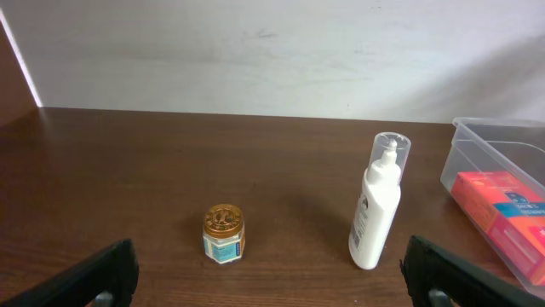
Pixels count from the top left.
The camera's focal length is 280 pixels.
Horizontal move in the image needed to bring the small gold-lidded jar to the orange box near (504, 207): right.
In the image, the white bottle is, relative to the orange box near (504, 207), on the left.
